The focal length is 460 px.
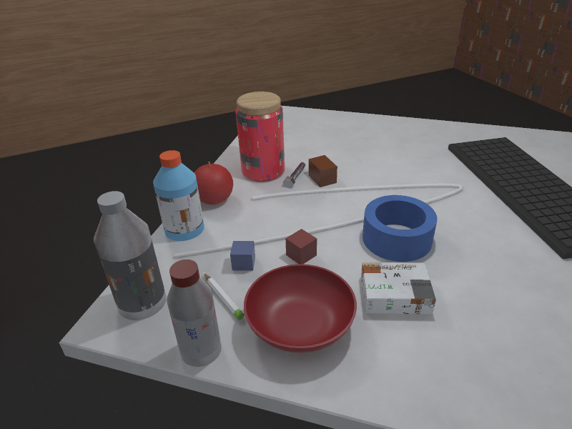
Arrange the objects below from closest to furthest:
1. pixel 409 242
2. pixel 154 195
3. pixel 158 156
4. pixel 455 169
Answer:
1. pixel 409 242
2. pixel 455 169
3. pixel 154 195
4. pixel 158 156

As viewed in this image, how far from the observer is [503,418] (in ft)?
1.576

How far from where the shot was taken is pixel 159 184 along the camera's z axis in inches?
27.06

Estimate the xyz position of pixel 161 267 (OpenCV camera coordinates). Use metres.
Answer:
(-0.187, 0.079, 0.689)

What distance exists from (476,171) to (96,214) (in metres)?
1.915

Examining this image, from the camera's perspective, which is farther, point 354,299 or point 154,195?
point 154,195

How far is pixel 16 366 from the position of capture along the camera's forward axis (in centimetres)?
155.2

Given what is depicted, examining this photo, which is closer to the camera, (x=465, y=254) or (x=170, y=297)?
(x=170, y=297)

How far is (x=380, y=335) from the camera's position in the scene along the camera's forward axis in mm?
573

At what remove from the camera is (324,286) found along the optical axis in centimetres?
62.1

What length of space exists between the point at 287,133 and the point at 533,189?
516 millimetres

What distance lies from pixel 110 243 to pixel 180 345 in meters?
0.144

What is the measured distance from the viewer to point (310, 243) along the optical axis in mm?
674

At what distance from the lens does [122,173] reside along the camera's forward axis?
2.591 meters

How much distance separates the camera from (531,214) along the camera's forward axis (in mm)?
743

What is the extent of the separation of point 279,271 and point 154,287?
0.543 feet

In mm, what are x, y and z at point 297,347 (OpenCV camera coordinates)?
(13, 150, 517)
